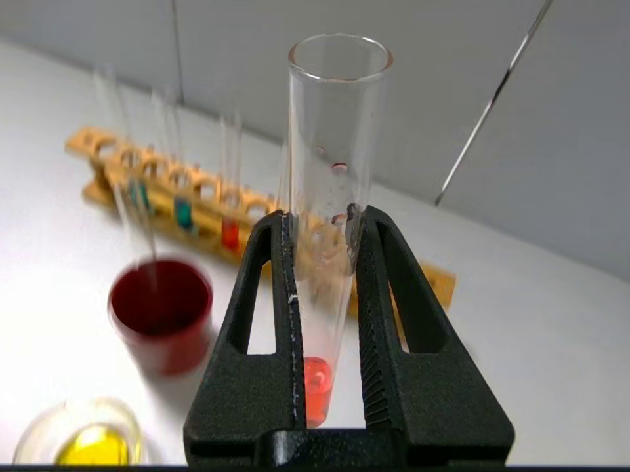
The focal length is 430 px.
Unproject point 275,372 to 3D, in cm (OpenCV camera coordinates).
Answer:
(-0.8, 2.8, 8.8)

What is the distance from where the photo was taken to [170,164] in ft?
1.398

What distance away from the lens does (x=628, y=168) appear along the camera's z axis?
459mm

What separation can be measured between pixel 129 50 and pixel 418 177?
0.448m

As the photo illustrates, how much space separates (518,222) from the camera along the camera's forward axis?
0.556m

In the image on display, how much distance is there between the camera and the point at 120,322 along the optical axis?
1.036ft

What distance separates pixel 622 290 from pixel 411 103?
0.345m

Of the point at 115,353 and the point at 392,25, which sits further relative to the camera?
the point at 392,25

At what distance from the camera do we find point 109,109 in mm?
607

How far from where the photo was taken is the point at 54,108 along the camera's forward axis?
591mm

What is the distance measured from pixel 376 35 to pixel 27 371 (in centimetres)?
47.4

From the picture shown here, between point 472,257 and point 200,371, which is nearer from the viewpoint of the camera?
point 200,371

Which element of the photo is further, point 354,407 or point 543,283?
point 543,283

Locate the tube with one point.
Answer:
(317, 391)

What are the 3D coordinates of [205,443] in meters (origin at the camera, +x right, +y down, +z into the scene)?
(-0.020, 0.037, 0.074)

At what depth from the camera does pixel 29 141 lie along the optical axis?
54.0 cm

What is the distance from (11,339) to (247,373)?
0.397m

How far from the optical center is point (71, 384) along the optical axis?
359 mm
